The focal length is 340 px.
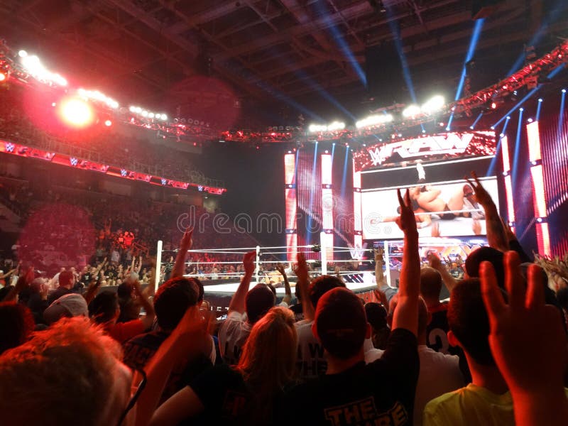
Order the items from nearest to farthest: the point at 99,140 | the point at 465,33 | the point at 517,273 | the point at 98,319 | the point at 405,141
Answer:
1. the point at 517,273
2. the point at 98,319
3. the point at 465,33
4. the point at 405,141
5. the point at 99,140

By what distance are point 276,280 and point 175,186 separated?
12.4 m

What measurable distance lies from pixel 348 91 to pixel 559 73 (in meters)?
8.12

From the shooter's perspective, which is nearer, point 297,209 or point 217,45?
point 217,45

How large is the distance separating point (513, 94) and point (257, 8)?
873 centimetres

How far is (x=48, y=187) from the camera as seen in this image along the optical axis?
17438mm

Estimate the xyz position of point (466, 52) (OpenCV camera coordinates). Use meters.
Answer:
(7.05, -6.23, 13.23)

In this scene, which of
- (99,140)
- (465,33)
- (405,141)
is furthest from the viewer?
(99,140)

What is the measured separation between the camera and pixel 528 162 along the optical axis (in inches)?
452

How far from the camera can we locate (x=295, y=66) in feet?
47.5

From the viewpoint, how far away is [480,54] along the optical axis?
520 inches

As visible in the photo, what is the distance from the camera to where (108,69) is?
14805 mm

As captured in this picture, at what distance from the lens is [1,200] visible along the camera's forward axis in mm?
15180

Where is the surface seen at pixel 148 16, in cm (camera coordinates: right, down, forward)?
(-445, -646, 1125)

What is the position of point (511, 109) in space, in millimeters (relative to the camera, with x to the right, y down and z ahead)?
(8160, -3704, 12250)

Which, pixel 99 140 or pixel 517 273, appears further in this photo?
pixel 99 140

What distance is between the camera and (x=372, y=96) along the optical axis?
1135cm

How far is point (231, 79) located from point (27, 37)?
759 centimetres

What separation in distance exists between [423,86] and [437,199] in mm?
4802

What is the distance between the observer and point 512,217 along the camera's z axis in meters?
12.2

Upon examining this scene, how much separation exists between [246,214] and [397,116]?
32.5ft

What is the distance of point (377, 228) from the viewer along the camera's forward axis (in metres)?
15.4

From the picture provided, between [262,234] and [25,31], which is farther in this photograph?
[262,234]
